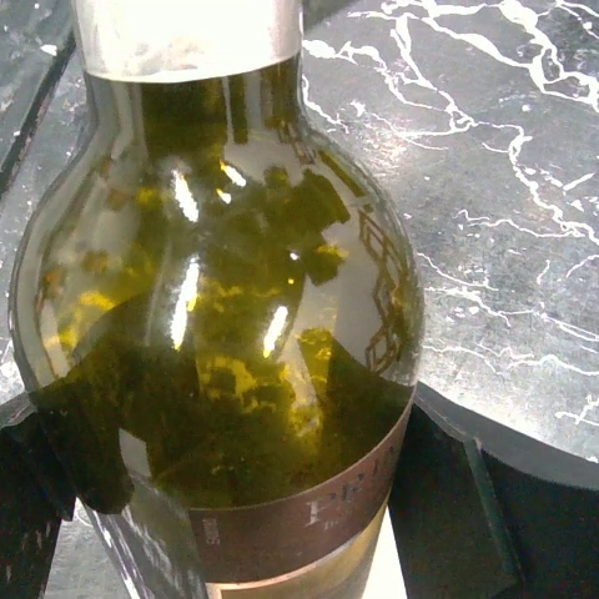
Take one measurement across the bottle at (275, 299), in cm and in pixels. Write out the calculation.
Physical size ≈ 6.5 cm
Endpoints: (11, 299), (422, 299)
Size in pixels = 422 - 11 = 411 px
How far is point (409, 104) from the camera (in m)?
0.278
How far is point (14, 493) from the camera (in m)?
0.092
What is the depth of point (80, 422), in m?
0.079
